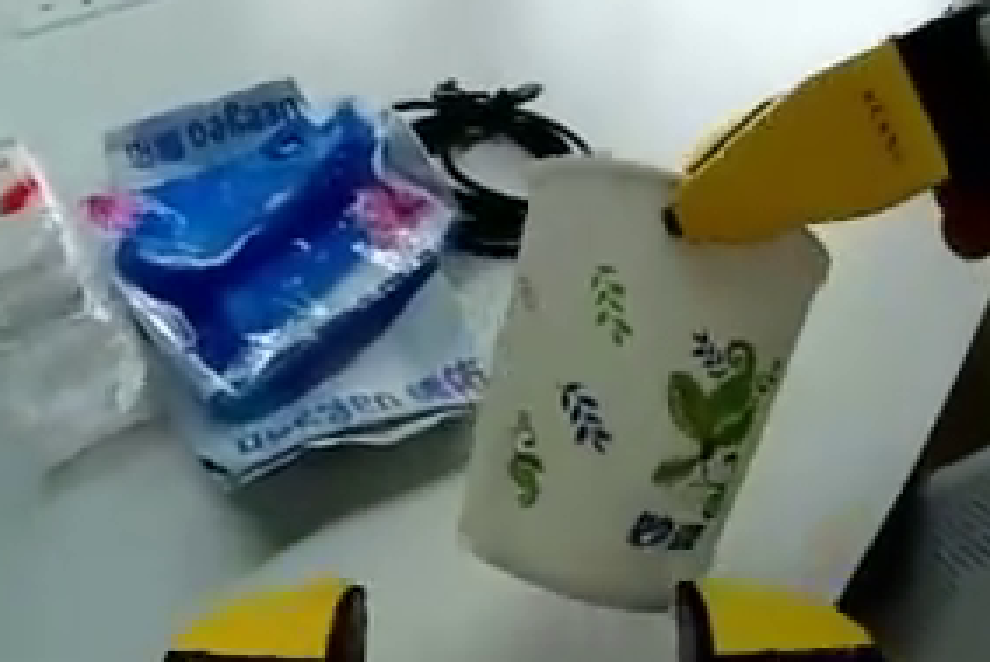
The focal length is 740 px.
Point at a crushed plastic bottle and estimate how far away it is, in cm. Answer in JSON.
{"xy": [61, 338], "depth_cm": 20.5}
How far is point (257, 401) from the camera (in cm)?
22.6
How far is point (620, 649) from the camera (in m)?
0.197
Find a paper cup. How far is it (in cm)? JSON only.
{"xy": [645, 341], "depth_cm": 13.1}
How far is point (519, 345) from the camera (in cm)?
14.4
